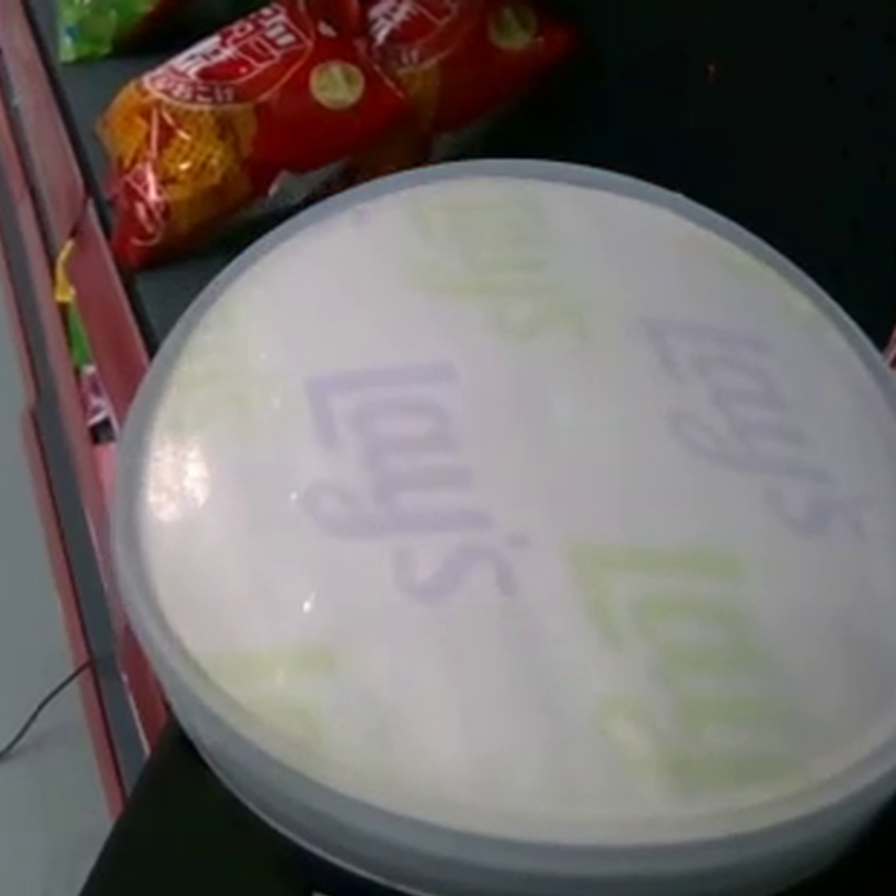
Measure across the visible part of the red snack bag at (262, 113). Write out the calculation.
True size ≈ 16.8 cm
Edge pixels: (107, 191), (371, 59)
Size in pixels = sqrt((371 - 107)^2 + (191 - 59)^2) = 295 px
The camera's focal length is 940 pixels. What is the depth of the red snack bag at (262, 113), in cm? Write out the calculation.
Distance = focal length * true size / size in pixels = 940 * 16.8 / 295 = 53.5 cm
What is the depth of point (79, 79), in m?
0.69
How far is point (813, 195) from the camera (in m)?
0.45
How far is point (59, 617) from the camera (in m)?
1.37
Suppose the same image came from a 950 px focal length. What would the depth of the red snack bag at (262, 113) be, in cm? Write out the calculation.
Distance = focal length * true size / size in pixels = 950 * 16.8 / 295 = 54.1 cm
